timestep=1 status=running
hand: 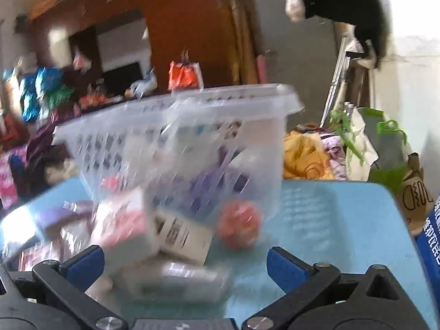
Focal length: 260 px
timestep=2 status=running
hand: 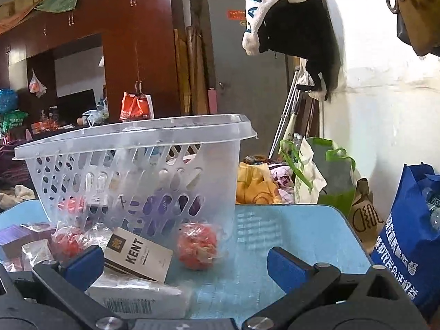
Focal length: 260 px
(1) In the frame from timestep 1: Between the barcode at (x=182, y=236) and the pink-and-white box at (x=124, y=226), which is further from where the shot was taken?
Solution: the barcode
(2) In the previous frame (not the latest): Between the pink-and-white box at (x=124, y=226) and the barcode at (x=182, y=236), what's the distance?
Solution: 0.056 m
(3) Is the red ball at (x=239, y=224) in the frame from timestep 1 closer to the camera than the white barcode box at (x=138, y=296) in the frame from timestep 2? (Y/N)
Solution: N
